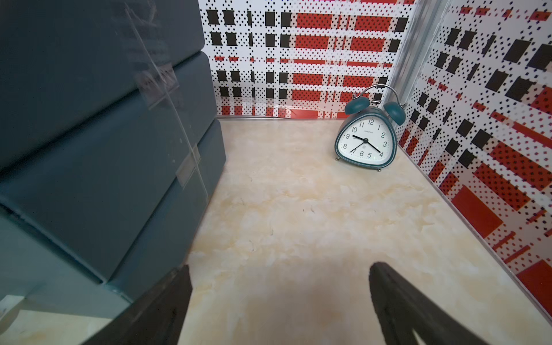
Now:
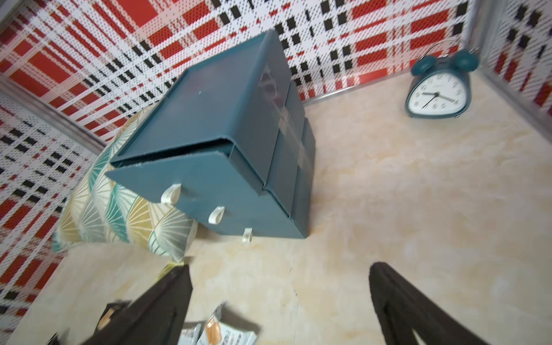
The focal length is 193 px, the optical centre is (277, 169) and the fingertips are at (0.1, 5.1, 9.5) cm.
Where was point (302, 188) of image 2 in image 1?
[172, 220]
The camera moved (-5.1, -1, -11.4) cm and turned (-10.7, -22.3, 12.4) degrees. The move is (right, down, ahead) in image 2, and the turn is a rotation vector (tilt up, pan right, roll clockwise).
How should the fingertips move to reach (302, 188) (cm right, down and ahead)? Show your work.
Same point in image 1: (172, 220)
Lens distortion: small
Without the rotation = (172, 220) rotated by (10.7, 22.3, -12.4) degrees = (265, 190)
Parallax in x = 265 - 302 = -37 px
Pixels from centre = 265 - 277 = -12 px
Depth = (focal length * move right - pixels from centre * move ahead) / parallax = (193 * (-5.1) - (-12) * (-11.4)) / (-37) = (-984.3 - 136.8) / (-37) = -1121.1 / (-37) = 30.3 cm
Right of the camera: about 4.0 cm
Down from the camera: about 2.8 cm
From the fingertips = (right, down, depth) - fingertips = (4.0, 2.8, 30.3) - (0.1, 5.1, 9.5) = (3.9, -2.3, 20.8) cm
Would the fingertips close on that exact spot? no
